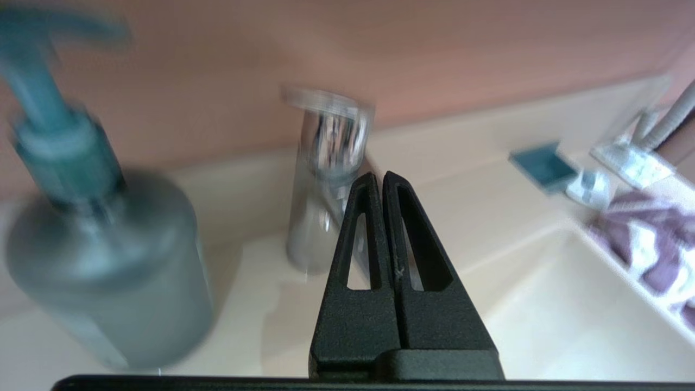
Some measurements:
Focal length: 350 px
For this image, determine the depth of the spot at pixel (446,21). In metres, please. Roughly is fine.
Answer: Approximately 0.27 m.
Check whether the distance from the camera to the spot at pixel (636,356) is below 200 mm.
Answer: No
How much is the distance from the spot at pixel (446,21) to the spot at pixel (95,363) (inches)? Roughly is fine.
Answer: It comes to 14 in.
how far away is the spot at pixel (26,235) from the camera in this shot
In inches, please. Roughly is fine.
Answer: It's about 6 in away.
